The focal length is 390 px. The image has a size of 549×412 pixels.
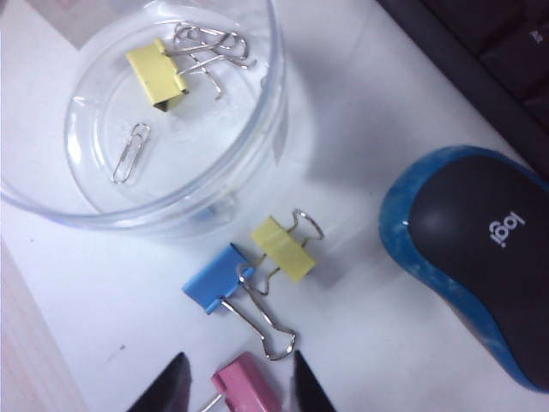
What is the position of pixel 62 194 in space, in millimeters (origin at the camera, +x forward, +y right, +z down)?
(168, -93, -4)

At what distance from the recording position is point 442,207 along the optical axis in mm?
128

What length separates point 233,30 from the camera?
171 millimetres

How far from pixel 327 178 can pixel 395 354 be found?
0.075 meters

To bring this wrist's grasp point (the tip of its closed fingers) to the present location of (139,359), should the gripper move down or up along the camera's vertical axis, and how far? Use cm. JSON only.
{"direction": "down", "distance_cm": 2.5}

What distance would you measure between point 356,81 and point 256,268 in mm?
90

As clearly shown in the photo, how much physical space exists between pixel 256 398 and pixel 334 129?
0.110 metres

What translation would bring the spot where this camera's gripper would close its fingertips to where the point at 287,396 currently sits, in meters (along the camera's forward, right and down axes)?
(0.056, 0.012, 0.037)

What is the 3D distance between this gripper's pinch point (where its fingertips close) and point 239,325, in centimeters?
6.2

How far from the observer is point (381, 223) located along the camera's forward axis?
144 mm

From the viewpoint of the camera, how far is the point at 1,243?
6.56 inches

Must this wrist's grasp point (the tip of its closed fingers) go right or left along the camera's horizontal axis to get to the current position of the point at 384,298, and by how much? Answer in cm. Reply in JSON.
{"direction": "right", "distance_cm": 5.1}

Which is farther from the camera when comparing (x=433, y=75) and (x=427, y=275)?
(x=433, y=75)

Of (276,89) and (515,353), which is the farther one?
(276,89)

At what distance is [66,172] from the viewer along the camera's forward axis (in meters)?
0.169

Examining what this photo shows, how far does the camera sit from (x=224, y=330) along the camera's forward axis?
157mm

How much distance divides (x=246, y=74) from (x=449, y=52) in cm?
8.3

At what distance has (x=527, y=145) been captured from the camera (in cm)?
14.8

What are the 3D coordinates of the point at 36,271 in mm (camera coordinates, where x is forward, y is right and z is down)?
(164, -102, 28)

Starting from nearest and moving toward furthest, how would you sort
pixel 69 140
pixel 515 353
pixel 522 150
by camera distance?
pixel 515 353 → pixel 522 150 → pixel 69 140

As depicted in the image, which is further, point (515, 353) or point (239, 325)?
point (239, 325)

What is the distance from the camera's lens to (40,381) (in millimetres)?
158

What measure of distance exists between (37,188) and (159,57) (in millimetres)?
77

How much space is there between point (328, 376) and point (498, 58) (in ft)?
0.451

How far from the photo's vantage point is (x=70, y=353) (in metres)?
0.159

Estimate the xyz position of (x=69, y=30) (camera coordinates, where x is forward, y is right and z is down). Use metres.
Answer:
(0.177, -0.095, -0.079)

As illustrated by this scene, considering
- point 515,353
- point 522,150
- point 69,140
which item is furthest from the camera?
point 69,140
